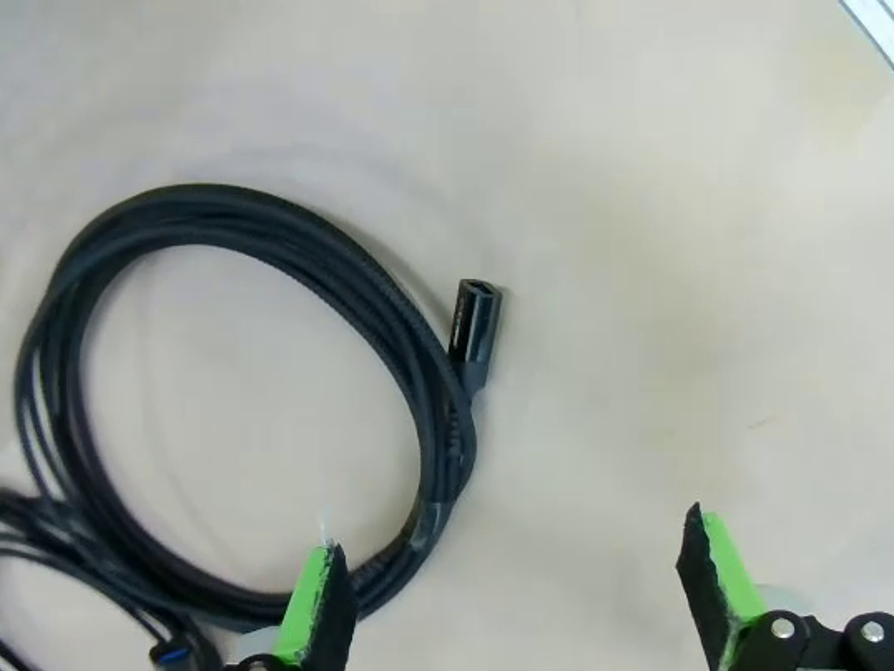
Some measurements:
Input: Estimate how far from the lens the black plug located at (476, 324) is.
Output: around 17.6 centimetres
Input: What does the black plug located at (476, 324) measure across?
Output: around 1.3 centimetres
